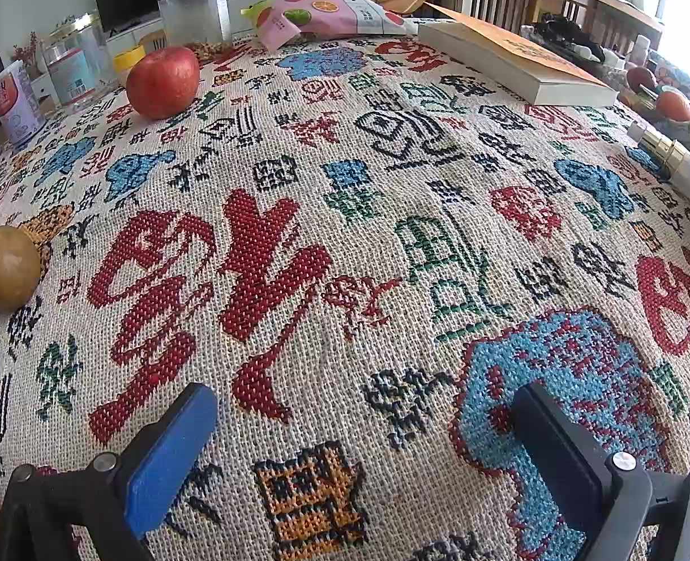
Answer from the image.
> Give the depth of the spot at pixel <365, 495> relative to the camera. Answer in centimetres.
9 centimetres.
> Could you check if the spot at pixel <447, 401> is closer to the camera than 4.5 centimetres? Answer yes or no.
No.
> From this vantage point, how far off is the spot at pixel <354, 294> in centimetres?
Depth: 13 centimetres.
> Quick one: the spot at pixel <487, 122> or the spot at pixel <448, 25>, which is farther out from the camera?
I think the spot at pixel <448, 25>.
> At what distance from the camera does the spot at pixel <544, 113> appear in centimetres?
Approximately 23 centimetres.
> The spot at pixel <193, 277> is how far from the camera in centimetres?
14 centimetres or so.
